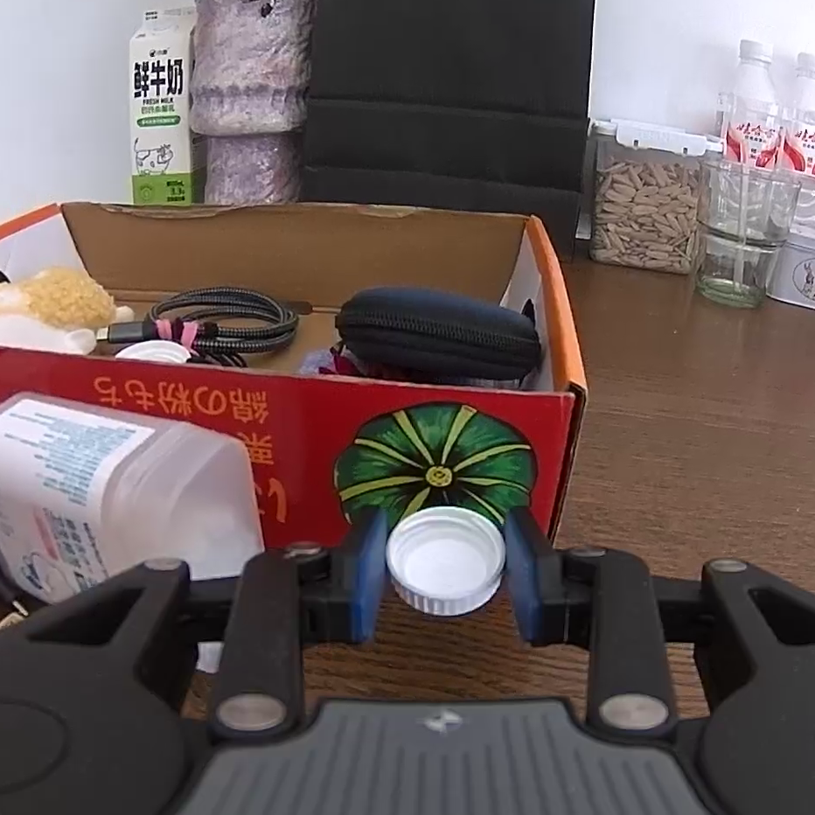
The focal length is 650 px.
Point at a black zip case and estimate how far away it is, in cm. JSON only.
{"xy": [440, 330], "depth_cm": 22.5}
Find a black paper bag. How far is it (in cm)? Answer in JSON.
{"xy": [453, 59], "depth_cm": 52.4}
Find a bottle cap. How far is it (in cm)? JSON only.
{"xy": [444, 558], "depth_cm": 12.6}
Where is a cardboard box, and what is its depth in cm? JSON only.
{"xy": [444, 427], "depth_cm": 18.4}
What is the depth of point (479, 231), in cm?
38.7
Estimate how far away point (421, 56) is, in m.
0.530
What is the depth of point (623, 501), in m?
0.254
